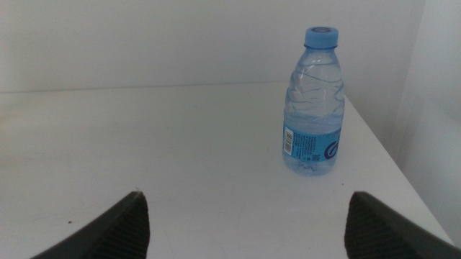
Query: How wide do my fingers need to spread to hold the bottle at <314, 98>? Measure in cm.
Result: 6.3 centimetres
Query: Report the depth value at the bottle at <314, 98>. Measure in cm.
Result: 34.1 centimetres
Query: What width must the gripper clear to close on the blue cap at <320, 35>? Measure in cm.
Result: 2.9 centimetres
